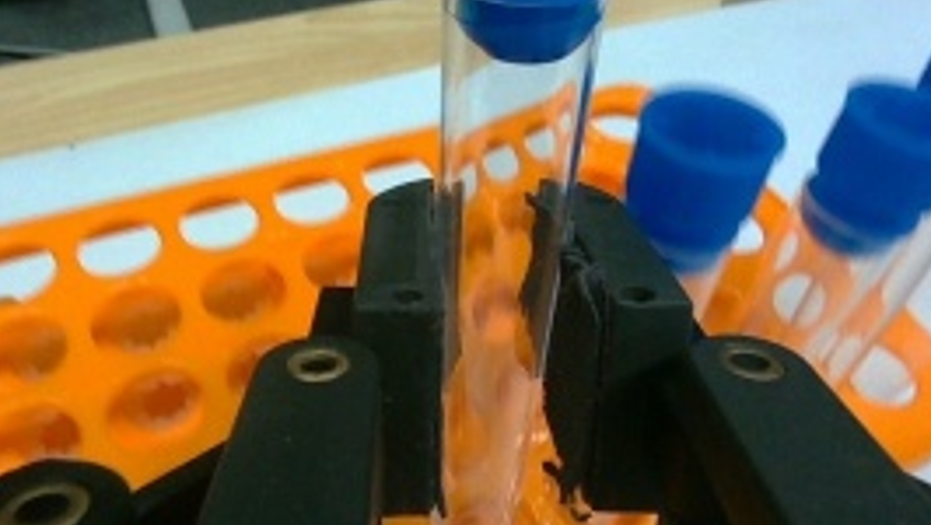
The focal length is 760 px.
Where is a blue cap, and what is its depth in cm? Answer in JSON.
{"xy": [680, 183], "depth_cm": 8.4}
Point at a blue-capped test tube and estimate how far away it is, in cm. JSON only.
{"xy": [904, 148], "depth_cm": 8.8}
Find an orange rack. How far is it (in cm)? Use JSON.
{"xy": [57, 334], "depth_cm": 15.4}
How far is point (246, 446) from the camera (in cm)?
6.1
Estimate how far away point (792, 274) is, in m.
0.11
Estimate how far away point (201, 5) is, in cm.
159.6
